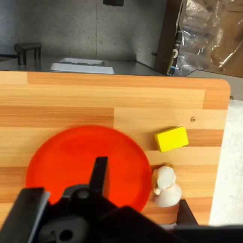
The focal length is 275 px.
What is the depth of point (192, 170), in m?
0.45
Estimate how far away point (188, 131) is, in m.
0.43
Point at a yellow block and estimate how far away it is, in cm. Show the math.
Location: (172, 139)
Edge pixels: (156, 143), (187, 134)
Size in pixels = sqrt((187 - 156)^2 + (143 - 134)^2) = 32 px
Actual size: about 4.8 cm
Depth = focal length * actual size / size in pixels = 275 * 4.8 / 32 = 41.2 cm
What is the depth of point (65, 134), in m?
0.39
